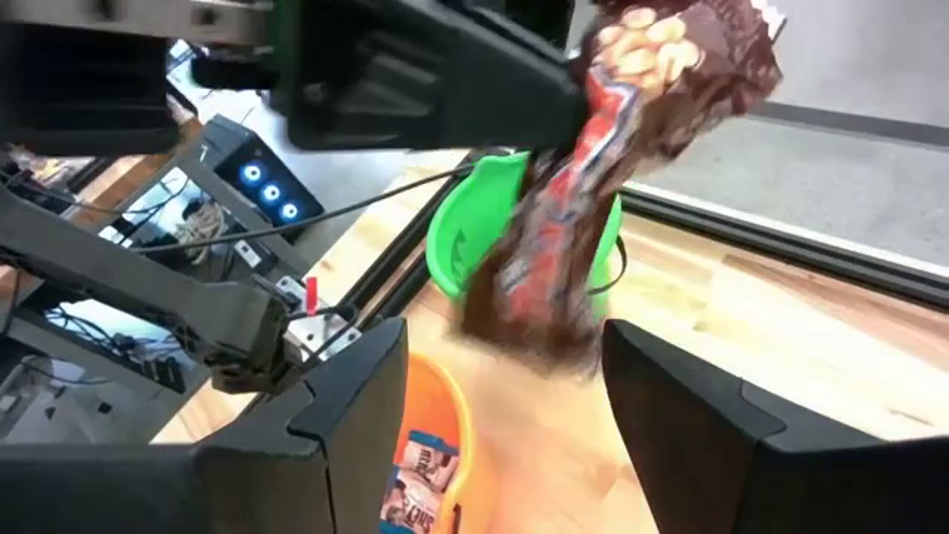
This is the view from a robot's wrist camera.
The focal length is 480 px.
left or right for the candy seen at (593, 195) Right.
